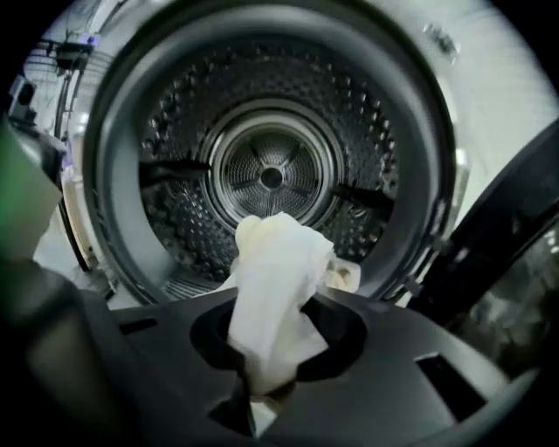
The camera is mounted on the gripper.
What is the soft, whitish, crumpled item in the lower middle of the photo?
It is a piece of cloth.
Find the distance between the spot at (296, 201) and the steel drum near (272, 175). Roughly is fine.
6 inches
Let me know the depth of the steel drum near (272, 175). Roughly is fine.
21 inches
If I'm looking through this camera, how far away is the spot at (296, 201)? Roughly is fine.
22 inches
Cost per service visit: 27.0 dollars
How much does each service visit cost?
Each service visit costs 27.0 dollars.
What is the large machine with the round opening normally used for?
Washing or drying laundry.
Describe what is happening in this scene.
A dark gripper is holding a piece of pale fabric in front of an open laundry machine. The machine's round opening shows a perforated metal interior. Its door is swung open on the right side.
